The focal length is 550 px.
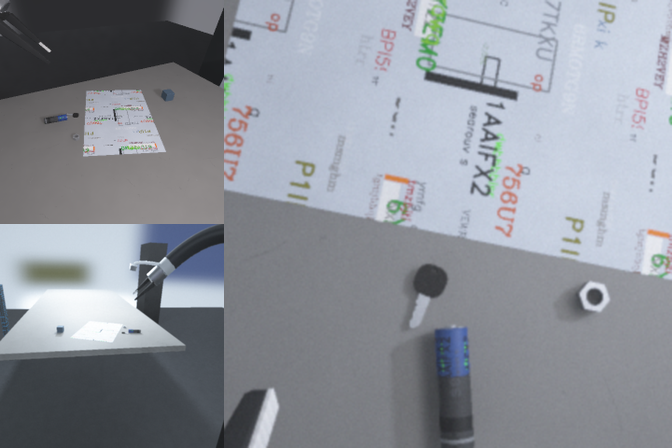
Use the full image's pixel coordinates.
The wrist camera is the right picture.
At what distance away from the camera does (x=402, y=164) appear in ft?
1.078

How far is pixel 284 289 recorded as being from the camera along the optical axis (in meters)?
0.308

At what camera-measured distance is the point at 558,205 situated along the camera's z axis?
335mm

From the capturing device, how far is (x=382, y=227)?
0.321 m

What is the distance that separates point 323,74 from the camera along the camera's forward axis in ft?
1.094

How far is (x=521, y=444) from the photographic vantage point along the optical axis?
0.307 m

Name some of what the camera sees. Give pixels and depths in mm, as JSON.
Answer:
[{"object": "key", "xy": [427, 289], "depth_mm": 313}, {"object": "nut", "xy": [600, 295], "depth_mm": 323}, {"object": "battery", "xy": [454, 389], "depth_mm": 291}]

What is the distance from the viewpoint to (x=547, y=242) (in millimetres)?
330

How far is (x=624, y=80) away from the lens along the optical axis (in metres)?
0.355
